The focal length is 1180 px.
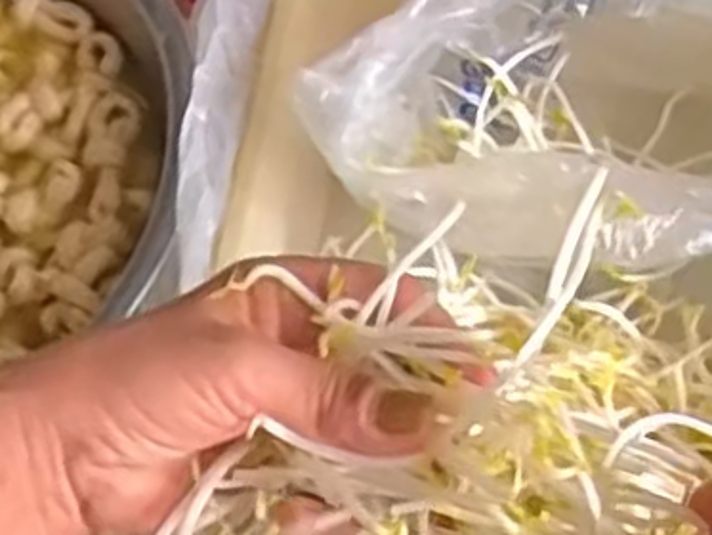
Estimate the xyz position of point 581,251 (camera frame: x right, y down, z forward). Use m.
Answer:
(0.061, -0.004, 0.317)

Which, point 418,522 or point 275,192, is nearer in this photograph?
point 418,522

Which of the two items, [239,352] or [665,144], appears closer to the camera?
[239,352]

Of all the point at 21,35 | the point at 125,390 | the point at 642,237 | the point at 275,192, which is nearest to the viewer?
the point at 125,390

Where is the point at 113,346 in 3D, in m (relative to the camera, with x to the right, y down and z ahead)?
(-0.068, 0.022, 0.336)

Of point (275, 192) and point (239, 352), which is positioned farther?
point (275, 192)

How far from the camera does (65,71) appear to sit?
0.614 meters

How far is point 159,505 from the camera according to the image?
0.343 metres

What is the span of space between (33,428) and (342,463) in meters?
0.085

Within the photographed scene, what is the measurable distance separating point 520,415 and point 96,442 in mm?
117

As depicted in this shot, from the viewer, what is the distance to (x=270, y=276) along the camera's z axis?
35.6cm

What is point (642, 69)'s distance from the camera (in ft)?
1.833

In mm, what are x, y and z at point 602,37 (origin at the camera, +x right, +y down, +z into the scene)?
(116, -109, 551)

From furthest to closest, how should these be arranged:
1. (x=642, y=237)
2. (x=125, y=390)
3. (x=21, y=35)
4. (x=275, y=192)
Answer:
(x=21, y=35)
(x=275, y=192)
(x=642, y=237)
(x=125, y=390)

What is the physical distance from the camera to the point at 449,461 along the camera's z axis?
32.3 cm

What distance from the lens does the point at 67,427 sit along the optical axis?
0.328 metres

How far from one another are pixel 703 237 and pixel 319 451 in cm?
22.7

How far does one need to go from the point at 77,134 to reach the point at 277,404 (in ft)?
0.999

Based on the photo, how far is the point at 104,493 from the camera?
335mm

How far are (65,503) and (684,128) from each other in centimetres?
36.5

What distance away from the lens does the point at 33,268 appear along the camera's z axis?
0.564 meters

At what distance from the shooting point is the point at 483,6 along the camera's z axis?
0.529 meters

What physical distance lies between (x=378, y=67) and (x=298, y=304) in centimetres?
17.9
